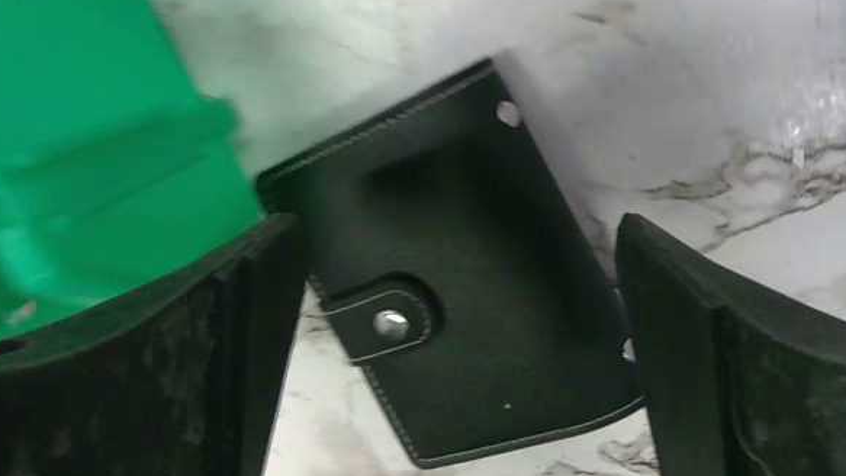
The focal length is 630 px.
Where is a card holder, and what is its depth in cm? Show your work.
Position in the image: (457, 279)
Edge pixels: (372, 120), (539, 441)
Size in the image = √((539 − 372)² + (441 − 120)²) = 362 px
Real size ≈ 10.2 cm
Depth = focal length × real size ÷ size in the image = 630 × 10.2 ÷ 362 = 17.8 cm
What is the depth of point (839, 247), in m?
0.16
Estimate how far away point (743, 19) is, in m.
0.15
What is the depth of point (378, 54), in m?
0.18
